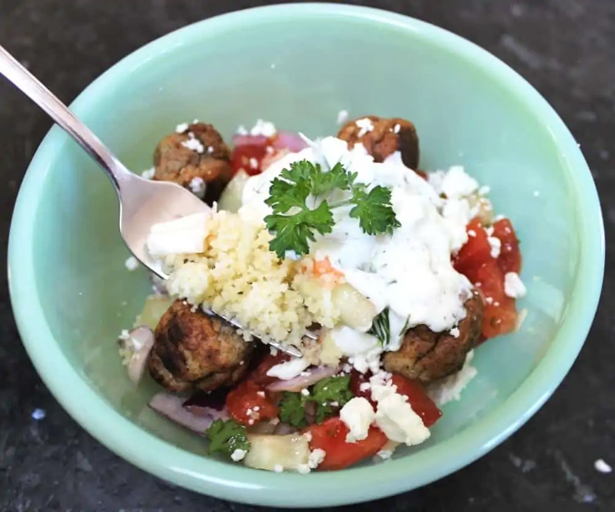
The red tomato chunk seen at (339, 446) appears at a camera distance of 33.0 cm.
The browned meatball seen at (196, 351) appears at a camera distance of 33.5 cm.
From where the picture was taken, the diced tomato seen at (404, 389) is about 34.0 cm away.
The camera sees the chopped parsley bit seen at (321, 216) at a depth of 33.2 cm.
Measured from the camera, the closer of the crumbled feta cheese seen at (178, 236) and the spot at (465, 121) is the crumbled feta cheese seen at (178, 236).
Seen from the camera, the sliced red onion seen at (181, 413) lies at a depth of 35.0 cm.
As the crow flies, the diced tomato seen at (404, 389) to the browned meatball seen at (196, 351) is 6.5 cm.
